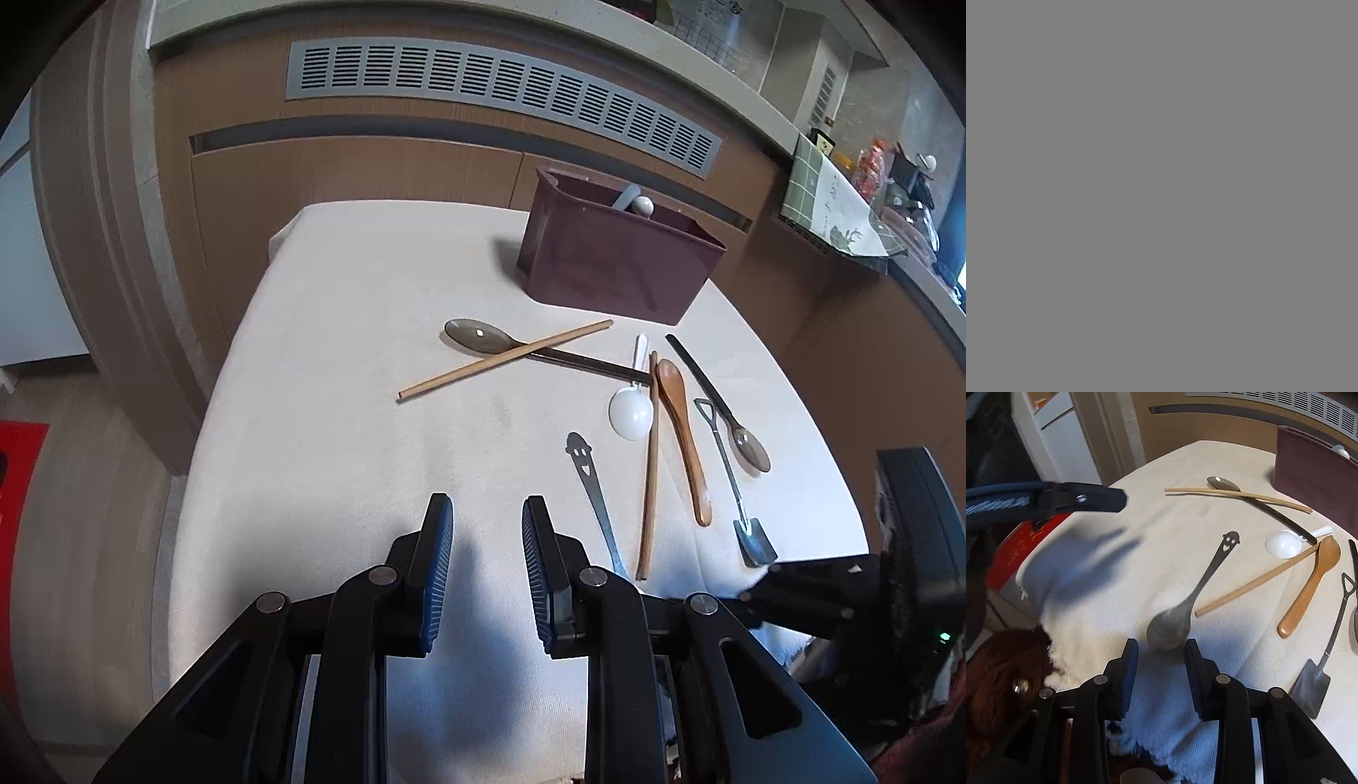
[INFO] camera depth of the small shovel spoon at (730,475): 24 cm
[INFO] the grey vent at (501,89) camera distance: 32 cm
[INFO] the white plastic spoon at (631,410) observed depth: 25 cm
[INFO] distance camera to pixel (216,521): 15 cm
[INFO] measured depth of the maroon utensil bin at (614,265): 29 cm
